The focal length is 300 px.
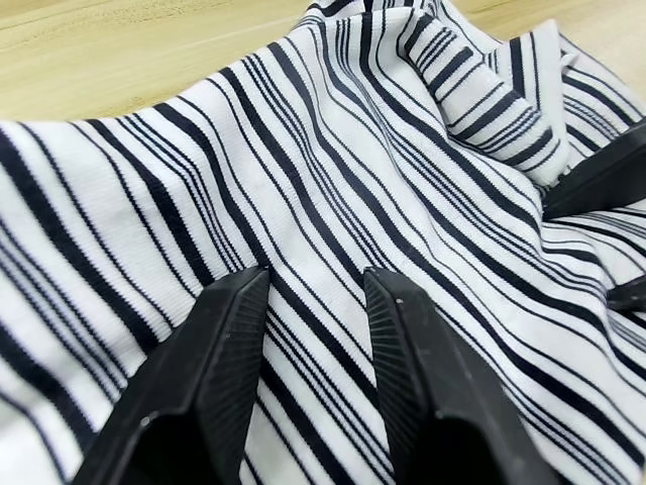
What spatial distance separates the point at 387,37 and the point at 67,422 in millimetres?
176

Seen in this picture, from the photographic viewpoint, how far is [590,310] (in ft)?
0.343

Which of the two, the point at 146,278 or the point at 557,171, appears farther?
the point at 557,171

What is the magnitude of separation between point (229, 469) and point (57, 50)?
18.9 cm

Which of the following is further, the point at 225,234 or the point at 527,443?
the point at 225,234

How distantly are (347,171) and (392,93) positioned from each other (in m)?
0.051

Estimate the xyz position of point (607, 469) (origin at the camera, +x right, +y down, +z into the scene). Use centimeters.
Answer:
(7.8, 5.8, 8.2)

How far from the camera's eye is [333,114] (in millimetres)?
122

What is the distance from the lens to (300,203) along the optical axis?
0.105 m

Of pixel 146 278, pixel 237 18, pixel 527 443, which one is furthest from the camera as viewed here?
pixel 237 18

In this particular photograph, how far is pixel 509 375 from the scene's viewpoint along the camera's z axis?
94 mm

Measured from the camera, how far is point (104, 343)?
74 millimetres

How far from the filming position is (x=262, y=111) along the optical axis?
0.109 meters

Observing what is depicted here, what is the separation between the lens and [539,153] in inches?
5.12

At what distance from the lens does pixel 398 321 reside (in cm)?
6.6

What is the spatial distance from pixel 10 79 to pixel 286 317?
0.157m

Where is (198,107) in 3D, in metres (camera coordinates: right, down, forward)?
(-0.041, -0.049, 0.099)

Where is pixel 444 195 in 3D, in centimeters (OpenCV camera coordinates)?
(4.7, -2.5, 12.0)

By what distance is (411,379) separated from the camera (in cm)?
5.7

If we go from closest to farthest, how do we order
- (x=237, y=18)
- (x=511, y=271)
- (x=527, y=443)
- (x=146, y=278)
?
1. (x=527, y=443)
2. (x=146, y=278)
3. (x=511, y=271)
4. (x=237, y=18)

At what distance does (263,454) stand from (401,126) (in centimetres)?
12.8

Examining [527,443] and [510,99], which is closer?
[527,443]
